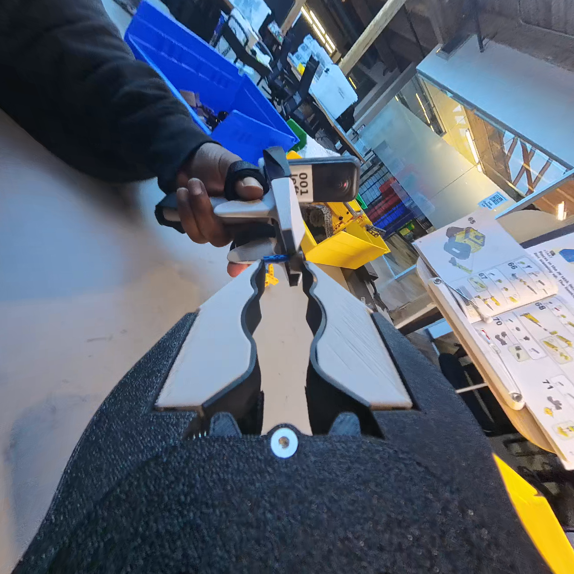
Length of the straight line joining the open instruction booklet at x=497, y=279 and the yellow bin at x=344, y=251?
They're about 254 millimetres apart.

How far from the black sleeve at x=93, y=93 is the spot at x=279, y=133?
The distance is about 356 millimetres.

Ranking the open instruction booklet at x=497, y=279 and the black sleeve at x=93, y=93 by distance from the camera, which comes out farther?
It's the open instruction booklet.

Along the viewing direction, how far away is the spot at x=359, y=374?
The depth is 71 millimetres.

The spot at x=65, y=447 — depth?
Roughly 139 millimetres.

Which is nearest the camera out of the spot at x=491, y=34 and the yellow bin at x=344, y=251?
Should be the yellow bin at x=344, y=251.

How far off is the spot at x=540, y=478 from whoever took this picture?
Approximately 1337 millimetres.

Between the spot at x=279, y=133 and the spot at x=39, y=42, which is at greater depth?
Probably the spot at x=279, y=133.

